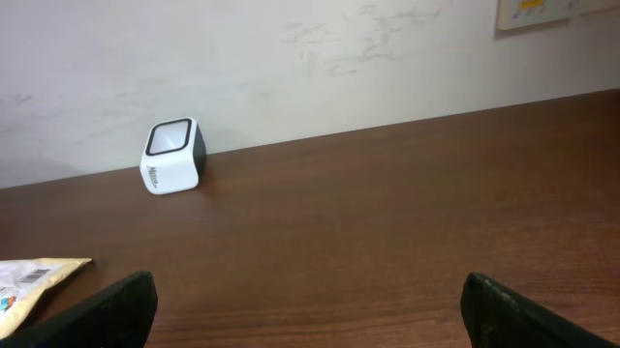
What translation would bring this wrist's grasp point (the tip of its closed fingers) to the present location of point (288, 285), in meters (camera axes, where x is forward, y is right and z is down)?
(0.223, -0.019, 0.079)

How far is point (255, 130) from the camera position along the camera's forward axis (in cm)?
63.0

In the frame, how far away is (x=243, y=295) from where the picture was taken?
0.316m

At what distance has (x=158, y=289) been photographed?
0.344 m

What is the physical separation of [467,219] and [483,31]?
1.239 ft

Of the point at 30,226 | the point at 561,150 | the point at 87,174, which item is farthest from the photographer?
the point at 87,174

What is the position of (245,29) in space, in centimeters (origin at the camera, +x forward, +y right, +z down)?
(53.9, -10.6, -24.7)

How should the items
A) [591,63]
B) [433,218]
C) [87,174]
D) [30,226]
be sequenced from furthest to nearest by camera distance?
[87,174] > [591,63] > [30,226] > [433,218]

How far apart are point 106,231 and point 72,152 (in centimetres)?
29.5

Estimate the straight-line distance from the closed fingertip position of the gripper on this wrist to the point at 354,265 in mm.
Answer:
243

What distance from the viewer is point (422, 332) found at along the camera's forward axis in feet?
0.825

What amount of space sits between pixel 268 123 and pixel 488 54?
424 mm

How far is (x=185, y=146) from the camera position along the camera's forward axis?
0.526 meters

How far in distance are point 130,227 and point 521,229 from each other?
50.5cm

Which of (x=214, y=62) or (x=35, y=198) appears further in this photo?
(x=35, y=198)

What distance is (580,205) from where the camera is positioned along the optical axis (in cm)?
34.3

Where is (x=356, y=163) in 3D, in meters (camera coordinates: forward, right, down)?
(0.510, 0.081, -0.015)

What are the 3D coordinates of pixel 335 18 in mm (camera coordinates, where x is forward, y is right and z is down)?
(533, 48, -263)

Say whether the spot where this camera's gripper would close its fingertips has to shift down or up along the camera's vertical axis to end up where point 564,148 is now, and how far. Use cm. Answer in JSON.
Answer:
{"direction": "up", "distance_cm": 7.0}

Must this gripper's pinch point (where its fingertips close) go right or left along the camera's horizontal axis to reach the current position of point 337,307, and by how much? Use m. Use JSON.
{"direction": "right", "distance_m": 0.028}

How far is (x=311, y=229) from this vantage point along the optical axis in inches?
15.27

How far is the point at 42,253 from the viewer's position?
445 millimetres

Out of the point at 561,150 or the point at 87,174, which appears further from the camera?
the point at 87,174

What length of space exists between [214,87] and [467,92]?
47.9 centimetres

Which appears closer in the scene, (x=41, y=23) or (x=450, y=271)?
(x=450, y=271)

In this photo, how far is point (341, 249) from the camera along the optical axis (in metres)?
0.348

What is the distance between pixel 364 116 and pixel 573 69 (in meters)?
0.392
